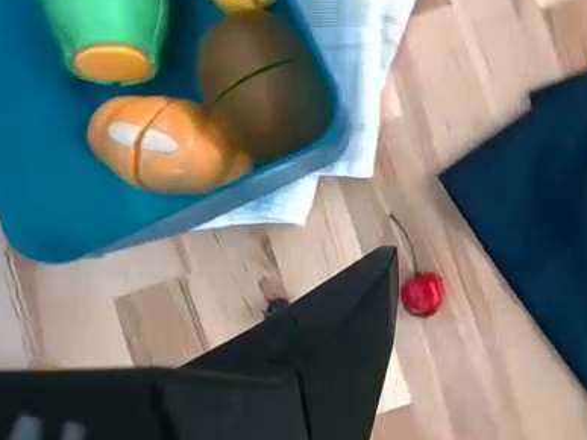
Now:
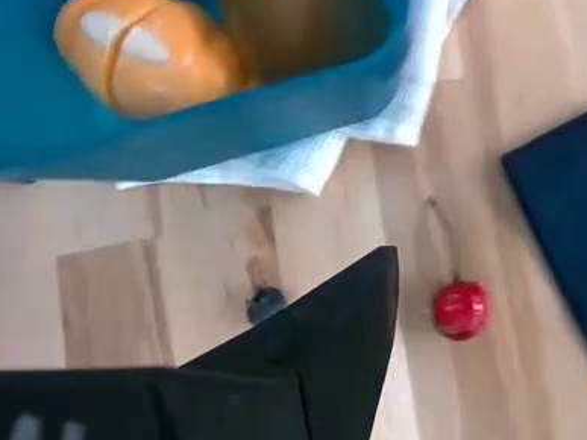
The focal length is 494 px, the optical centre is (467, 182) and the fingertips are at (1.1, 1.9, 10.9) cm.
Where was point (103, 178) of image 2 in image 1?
[144, 242]
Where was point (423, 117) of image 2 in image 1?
[375, 154]
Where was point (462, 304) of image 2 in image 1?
[423, 290]
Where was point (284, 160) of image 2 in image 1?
[273, 202]
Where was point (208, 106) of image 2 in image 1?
[218, 193]
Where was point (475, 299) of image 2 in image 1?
[433, 285]
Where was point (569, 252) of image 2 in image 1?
[500, 241]
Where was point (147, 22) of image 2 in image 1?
[156, 122]
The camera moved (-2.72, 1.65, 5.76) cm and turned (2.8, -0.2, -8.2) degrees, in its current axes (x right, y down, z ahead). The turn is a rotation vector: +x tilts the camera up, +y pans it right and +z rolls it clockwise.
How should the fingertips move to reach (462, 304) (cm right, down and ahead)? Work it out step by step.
Match in image 1: (423, 290)
Lens distortion: small
Corrected for the turn = (423, 290) rotated by (-2.8, 0.2, 8.2) degrees = (407, 308)
Shift in x = 407 - 462 = -55 px
Pixels from centre = 407 - 467 = -60 px
Depth = (focal length * move right - pixels from centre * move ahead) / shift = (494 * (-2.72) - (-60) * 5.76) / (-55) = (-1343.68 - (-345.6)) / (-55) = -998.08 / (-55) = 18.1 cm
Right of the camera = (x - centre x) * depth / focal length = (462 - 467) * 18.1 / 494 = -0.2 cm
Down from the camera = (y - centre y) * depth / focal length = (304 - 182) * 18.1 / 494 = 4.5 cm
From the fingertips = (right, down, depth) - fingertips = (-0.2, 4.5, 18.1) - (1.1, 1.9, 10.9) = (-1.3, 2.6, 7.2) cm
If I closed now, would that point be between the fingertips? no
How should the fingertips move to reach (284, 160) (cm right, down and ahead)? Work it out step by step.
Match in image 1: (273, 202)
Lens distortion: small
Corrected for the turn = (273, 202) rotated by (-2.8, 0.2, 8.2) degrees = (272, 198)
Shift in y = 198 - 160 = 38 px
Pixels from centre = 198 - 182 = 16 px
Depth = (focal length * move down - pixels from centre * move ahead) / shift = (494 * 1.65 - 16 * 5.76) / 38 = (815.1 - 92.16) / 38 = 722.94 / 38 = 19.0 cm
Right of the camera = (x - centre x) * depth / focal length = (284 - 467) * 19.0 / 494 = -7.0 cm
Down from the camera = (y - centre y) * depth / focal length = (160 - 182) * 19.0 / 494 = -0.8 cm
From the fingertips = (right, down, depth) - fingertips = (-7.0, -0.8, 19.0) - (1.1, 1.9, 10.9) = (-8.1, -2.7, 8.1) cm
If I closed now, would that point be between the fingertips? no
